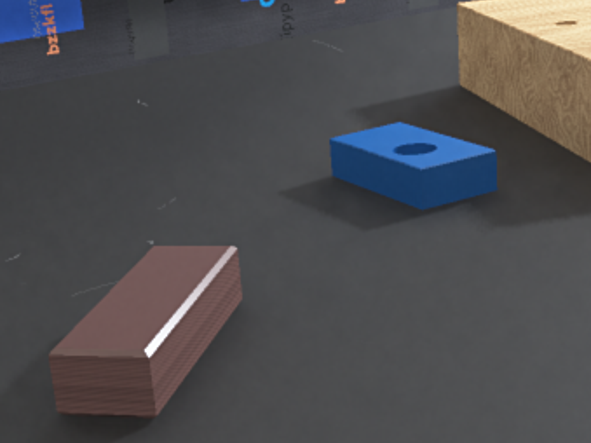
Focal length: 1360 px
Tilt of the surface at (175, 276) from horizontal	0°
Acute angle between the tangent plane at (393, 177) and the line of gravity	0°
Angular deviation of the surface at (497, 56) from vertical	0°
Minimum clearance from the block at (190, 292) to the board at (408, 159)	10.6 centimetres
